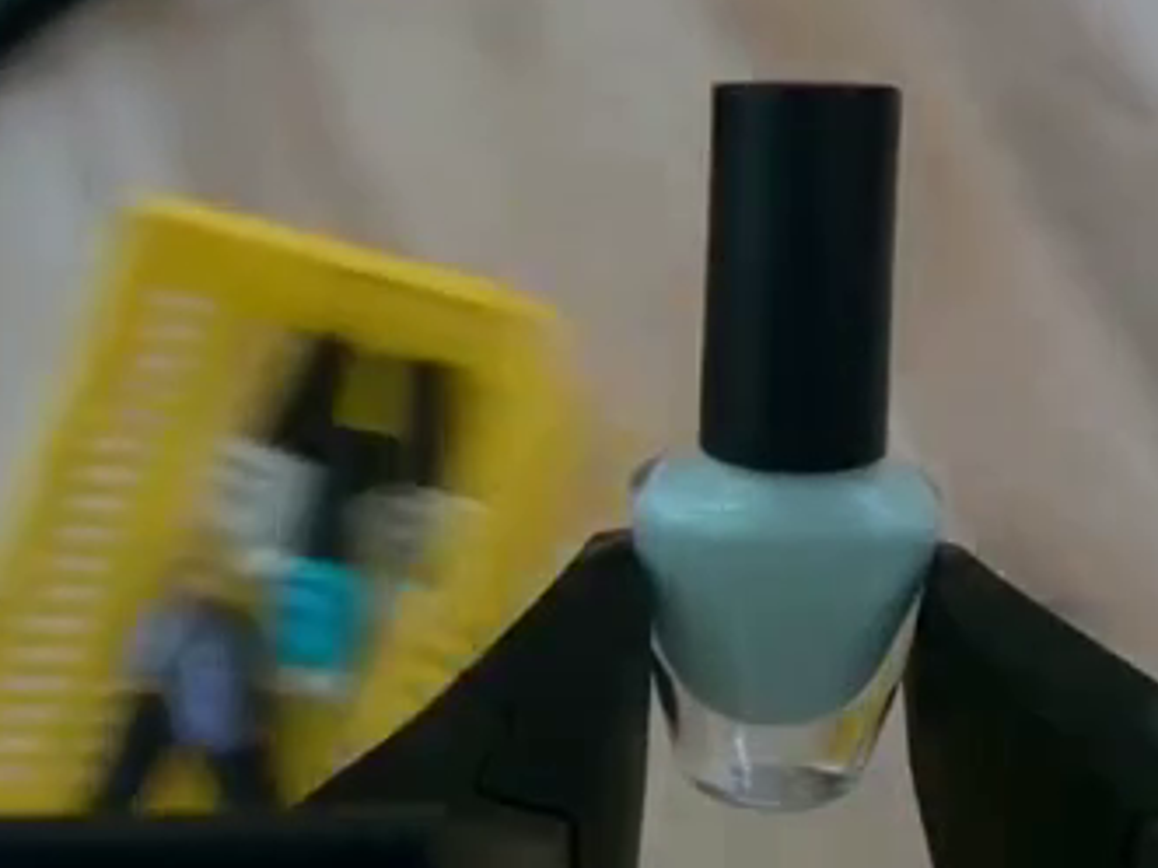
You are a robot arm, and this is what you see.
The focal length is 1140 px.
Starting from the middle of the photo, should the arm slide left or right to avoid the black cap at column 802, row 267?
left
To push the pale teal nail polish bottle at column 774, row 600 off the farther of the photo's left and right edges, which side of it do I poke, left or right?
right
